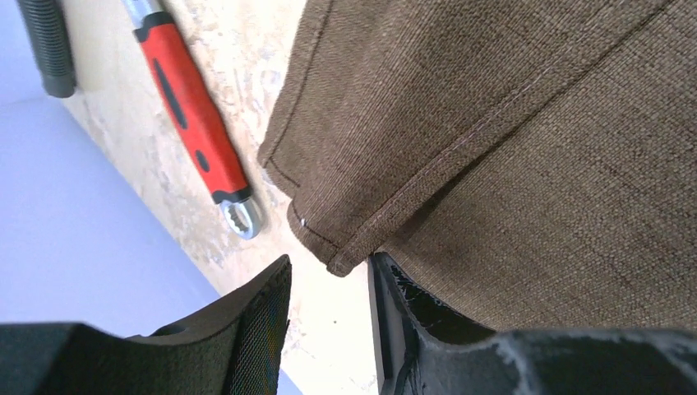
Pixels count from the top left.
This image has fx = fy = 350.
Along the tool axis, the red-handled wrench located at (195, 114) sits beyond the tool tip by 8.5 centimeters.
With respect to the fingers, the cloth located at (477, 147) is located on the right.
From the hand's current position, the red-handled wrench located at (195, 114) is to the left.
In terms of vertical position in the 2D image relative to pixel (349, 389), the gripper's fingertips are further up.
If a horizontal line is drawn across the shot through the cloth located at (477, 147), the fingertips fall below it.
